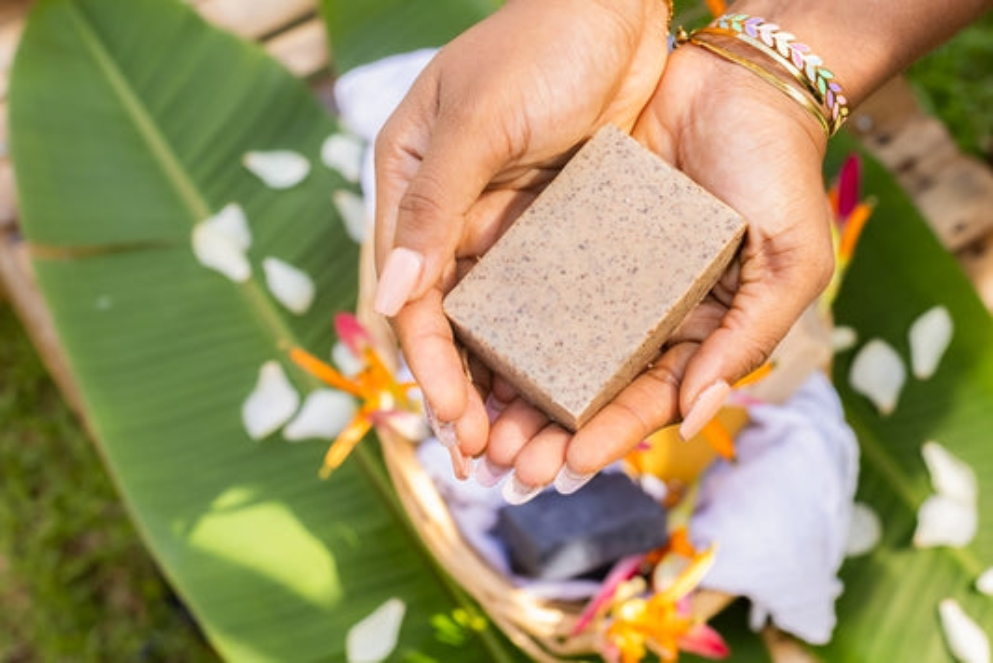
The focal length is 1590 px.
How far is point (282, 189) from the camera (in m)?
0.657
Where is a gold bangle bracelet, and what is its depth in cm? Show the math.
Location: (768, 79)
Edge pixels: (692, 34), (829, 125)
Apparent span = sqrt((829 - 692)^2 + (125 - 34)^2) = 164 px
Physical span ≈ 5.8 cm
Depth = focal length * physical span / apparent span = 1590 * 5.8 / 164 = 56.2 cm
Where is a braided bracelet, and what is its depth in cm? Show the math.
Location: (787, 60)
Edge pixels: (716, 19), (846, 108)
Apparent span = sqrt((846 - 716)^2 + (108 - 19)^2) = 158 px
Physical span ≈ 5.5 cm
Depth = focal length * physical span / apparent span = 1590 * 5.5 / 158 = 55.3 cm
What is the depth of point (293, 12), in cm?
72.2
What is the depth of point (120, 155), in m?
0.655
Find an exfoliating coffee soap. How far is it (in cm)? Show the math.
Location: (595, 276)
Edge pixels: (502, 373), (688, 179)
Apparent span = sqrt((688 - 502)^2 + (373 - 179)^2) = 269 px
Physical span ≈ 8.7 cm
Depth = focal length * physical span / apparent span = 1590 * 8.7 / 269 = 51.4 cm
